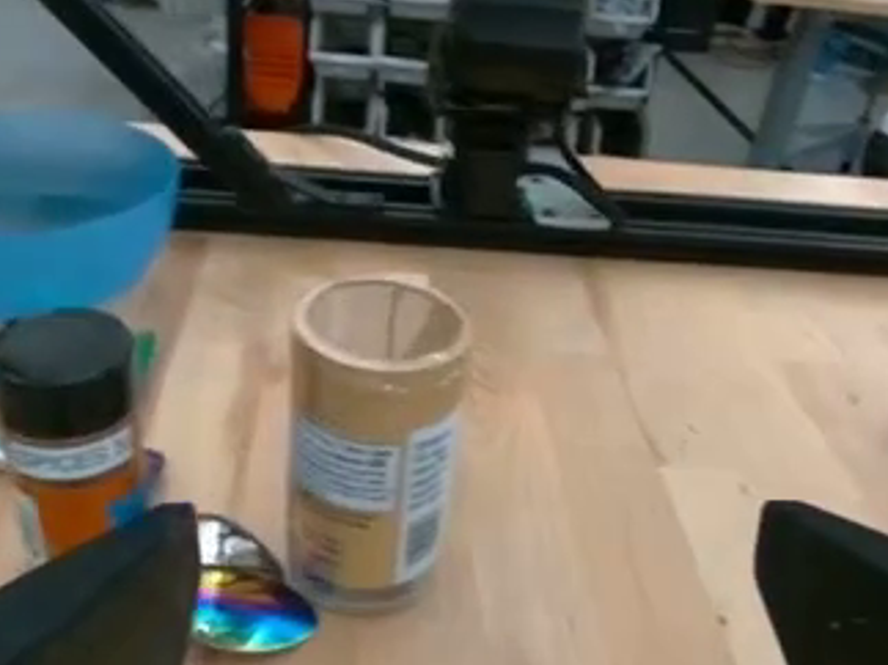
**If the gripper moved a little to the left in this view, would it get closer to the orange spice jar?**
yes

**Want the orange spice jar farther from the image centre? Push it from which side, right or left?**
right

